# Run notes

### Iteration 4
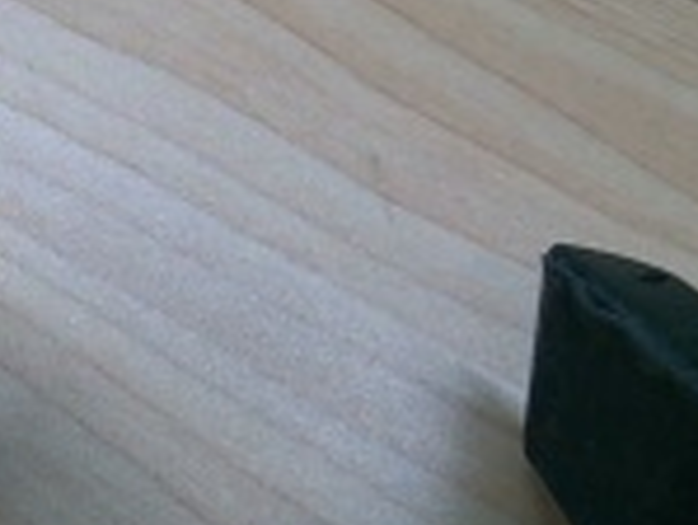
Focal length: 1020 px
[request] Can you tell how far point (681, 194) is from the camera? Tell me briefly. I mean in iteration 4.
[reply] About 13.3 cm from the camera.

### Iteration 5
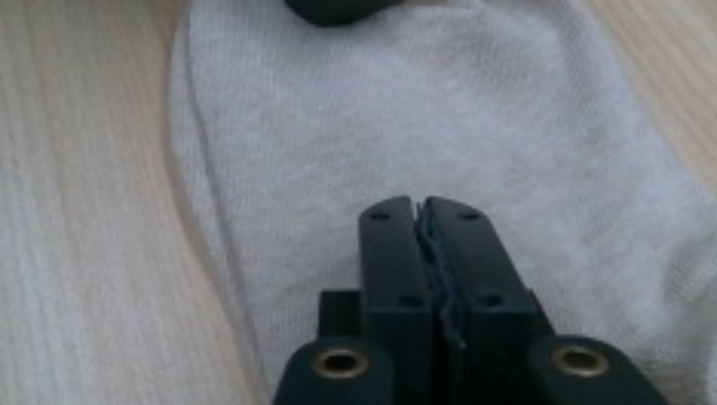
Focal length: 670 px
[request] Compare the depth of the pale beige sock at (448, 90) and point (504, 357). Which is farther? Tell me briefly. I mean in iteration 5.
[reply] The pale beige sock at (448, 90), I'd say.
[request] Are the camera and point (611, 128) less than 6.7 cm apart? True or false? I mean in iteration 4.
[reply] False
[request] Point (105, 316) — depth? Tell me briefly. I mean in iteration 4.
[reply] Looks like 11.2 cm.
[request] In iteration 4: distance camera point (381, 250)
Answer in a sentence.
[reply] It's 12.2 cm away.
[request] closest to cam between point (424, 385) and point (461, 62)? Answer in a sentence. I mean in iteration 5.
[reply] Point (424, 385) is in front.
